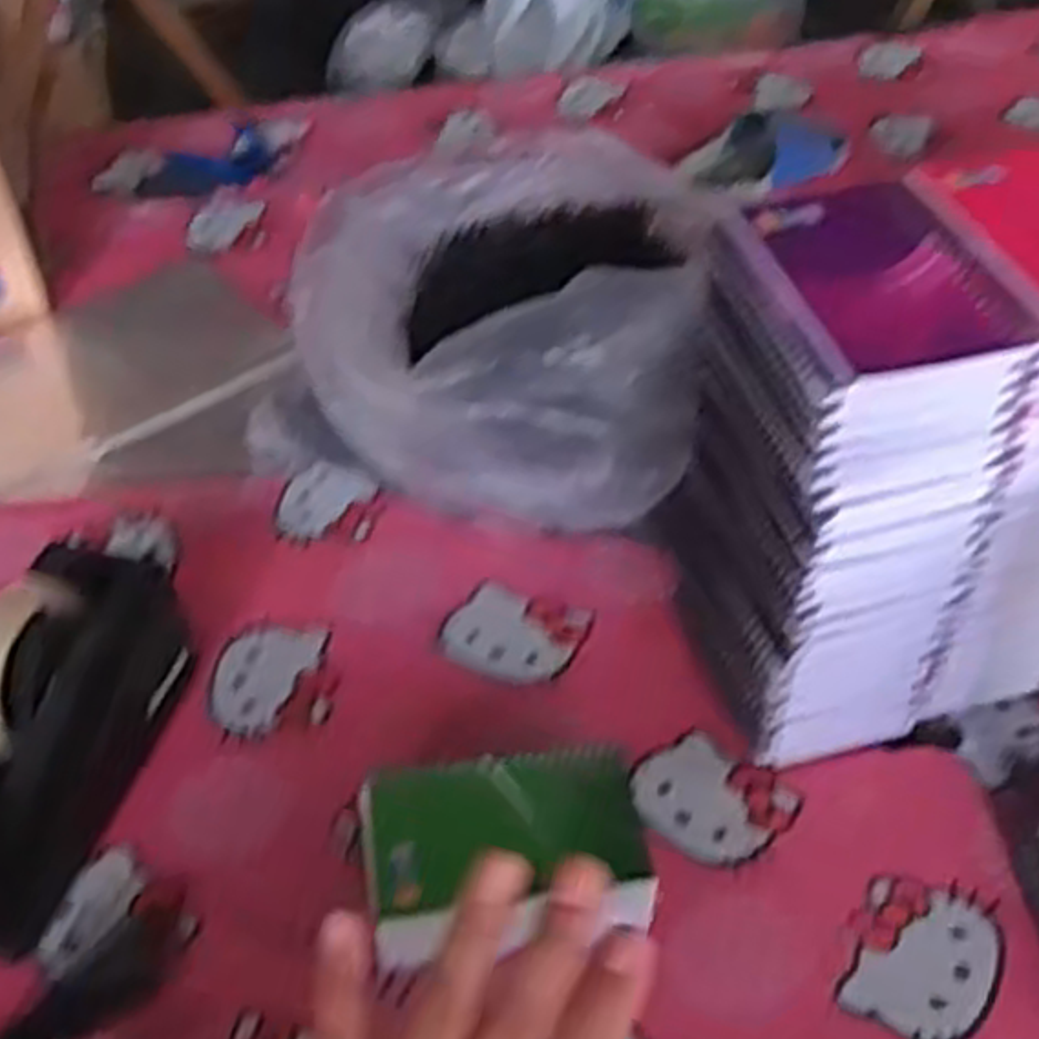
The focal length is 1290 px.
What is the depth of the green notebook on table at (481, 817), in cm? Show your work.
Endpoints: (364, 877), (646, 835)
Physical size ≈ 14.0 cm
Apparent size = √((646 - 364)² + (877 - 835)²) = 285 px
Distance from the camera = focal length × physical size / apparent size = 1290 × 14.0 / 285 = 63.4 cm
